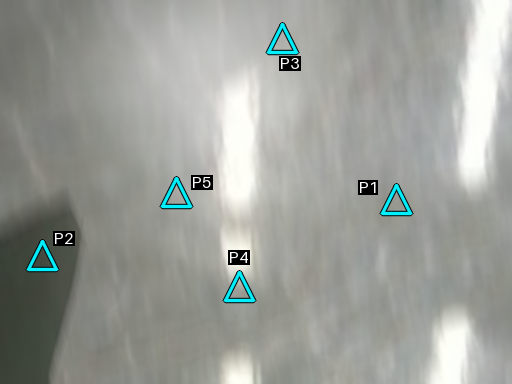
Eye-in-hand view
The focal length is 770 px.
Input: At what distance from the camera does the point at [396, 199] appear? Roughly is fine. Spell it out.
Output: twenty-three centimetres
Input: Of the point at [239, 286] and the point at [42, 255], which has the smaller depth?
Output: the point at [42, 255]
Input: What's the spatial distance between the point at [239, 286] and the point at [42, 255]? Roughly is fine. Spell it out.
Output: ten centimetres
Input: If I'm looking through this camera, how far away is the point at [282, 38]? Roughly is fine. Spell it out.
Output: nineteen centimetres
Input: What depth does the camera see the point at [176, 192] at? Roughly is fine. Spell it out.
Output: twenty centimetres
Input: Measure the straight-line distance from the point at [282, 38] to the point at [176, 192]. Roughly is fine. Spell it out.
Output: five centimetres
